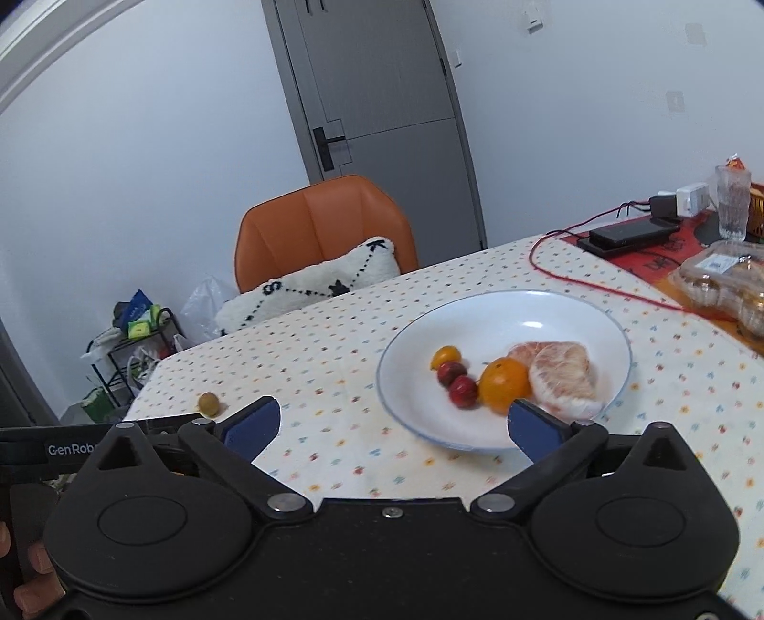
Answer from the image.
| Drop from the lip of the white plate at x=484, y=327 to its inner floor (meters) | 0.03 |
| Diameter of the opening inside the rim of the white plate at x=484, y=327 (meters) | 0.19 |
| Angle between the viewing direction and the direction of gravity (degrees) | 65 |
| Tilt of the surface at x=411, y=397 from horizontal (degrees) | 44 |
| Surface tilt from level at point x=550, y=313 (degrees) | 47 |
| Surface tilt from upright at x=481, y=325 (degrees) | 50 |
